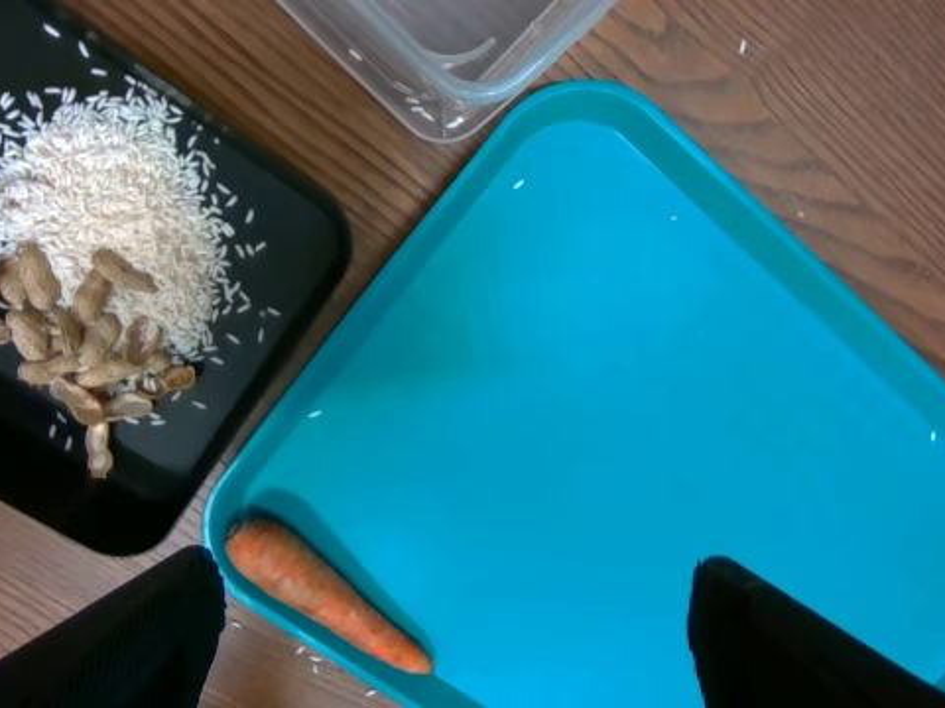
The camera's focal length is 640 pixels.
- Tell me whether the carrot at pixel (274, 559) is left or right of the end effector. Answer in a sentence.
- Compared with the jaws, the carrot is off to the left.
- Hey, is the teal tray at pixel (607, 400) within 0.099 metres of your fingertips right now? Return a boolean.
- false
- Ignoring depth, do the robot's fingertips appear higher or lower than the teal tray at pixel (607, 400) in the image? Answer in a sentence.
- The robot's fingertips are lower in the image.
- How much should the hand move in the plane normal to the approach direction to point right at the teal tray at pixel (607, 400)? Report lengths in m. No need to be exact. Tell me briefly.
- Move the gripper 0.07 metres right and 0.09 metres down.
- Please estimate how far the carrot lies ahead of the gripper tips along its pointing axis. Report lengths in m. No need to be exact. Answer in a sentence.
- In the pointing direction, the distance still to close between the jaws and the carrot is 0.15 metres.
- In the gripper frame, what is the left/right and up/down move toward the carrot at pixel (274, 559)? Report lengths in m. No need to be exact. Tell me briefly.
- Move the gripper 0.08 metres left and 0.14 metres down.
